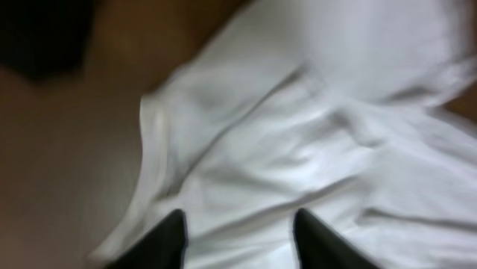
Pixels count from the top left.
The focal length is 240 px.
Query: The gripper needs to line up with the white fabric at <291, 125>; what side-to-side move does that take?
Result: right 1.9 in
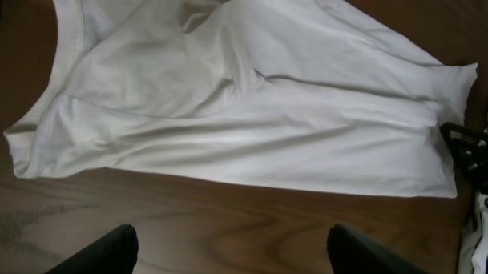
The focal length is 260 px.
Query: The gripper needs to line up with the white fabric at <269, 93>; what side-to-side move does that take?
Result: right 1.8 in
